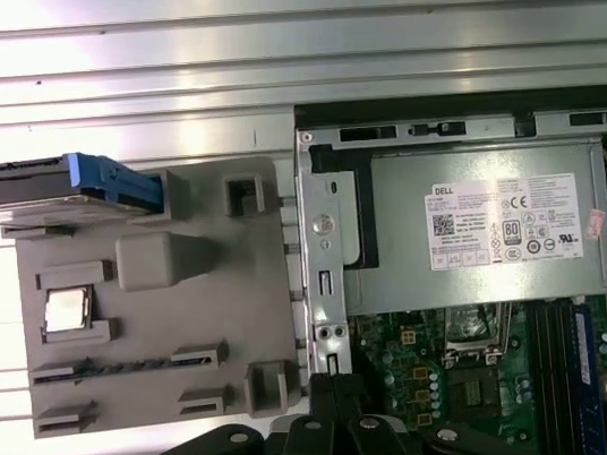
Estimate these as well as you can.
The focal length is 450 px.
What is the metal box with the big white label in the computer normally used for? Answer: Supplying power to the computer
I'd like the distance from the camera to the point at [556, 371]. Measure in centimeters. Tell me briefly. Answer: About 35.8 cm from the camera.
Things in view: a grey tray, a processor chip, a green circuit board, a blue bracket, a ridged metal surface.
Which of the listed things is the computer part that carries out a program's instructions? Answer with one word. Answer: Processor
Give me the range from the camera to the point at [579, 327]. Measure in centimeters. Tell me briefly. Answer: Its depth is about 34.7 cm.
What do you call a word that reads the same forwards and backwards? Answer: A palindrome
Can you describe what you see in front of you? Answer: An open desktop computer sits on a ridged, shiny metal surface, with its metal power supply and green circuit board showing. To its left is a grey tray with raised holders, carrying a processor chip and a dark part with a blue bracket. The dark tips of a gripper reach in from the bottom edge.
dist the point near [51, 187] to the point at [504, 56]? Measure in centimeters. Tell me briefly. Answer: Approximately 36.8 cm.
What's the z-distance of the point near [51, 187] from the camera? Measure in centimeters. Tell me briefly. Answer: I'd estimate 22.1 cm.
